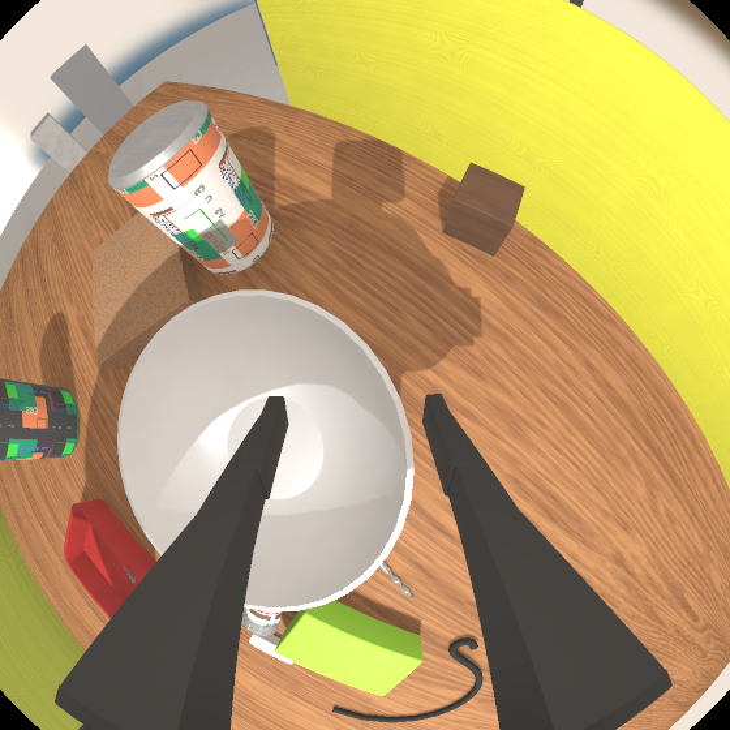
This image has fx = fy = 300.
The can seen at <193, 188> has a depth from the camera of 120 mm.
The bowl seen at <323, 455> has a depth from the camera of 184 mm.
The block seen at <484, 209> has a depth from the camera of 162 mm.
